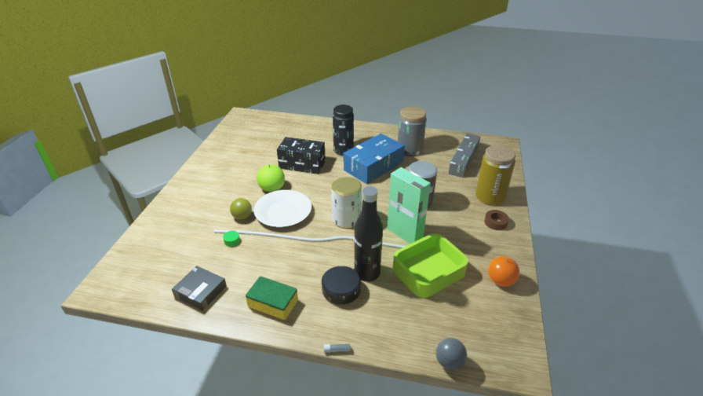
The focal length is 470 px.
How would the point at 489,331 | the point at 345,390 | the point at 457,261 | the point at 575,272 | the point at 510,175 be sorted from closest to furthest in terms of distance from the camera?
the point at 489,331
the point at 457,261
the point at 510,175
the point at 345,390
the point at 575,272

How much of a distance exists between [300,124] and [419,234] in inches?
26.08

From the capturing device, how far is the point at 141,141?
2284 millimetres

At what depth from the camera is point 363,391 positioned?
1.764m

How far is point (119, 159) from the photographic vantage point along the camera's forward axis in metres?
2.160

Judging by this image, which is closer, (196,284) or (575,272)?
(196,284)

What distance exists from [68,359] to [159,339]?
1.138 ft

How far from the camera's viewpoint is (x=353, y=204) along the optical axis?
1.123m

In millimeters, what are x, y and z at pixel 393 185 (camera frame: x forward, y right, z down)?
(1072, 97, -30)

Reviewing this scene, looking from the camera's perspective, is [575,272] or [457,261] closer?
[457,261]

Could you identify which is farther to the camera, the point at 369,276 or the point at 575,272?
the point at 575,272

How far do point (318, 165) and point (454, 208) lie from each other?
0.400 m

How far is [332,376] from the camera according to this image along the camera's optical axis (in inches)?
71.31

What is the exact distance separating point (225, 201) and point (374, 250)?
48.5cm

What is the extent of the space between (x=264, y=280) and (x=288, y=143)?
497 millimetres

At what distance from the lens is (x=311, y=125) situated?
61.83 inches

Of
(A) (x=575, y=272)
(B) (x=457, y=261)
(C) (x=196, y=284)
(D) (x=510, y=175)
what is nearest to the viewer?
(C) (x=196, y=284)

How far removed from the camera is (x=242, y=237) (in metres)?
1.142

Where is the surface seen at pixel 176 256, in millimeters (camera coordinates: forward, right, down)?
(1091, -409, 137)

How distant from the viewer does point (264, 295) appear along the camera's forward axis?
37.61 inches

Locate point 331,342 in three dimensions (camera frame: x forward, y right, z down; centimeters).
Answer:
(91.2, -3.9, 28.2)

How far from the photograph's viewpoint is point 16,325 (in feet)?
6.536

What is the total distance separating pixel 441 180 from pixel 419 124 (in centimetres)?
17.5
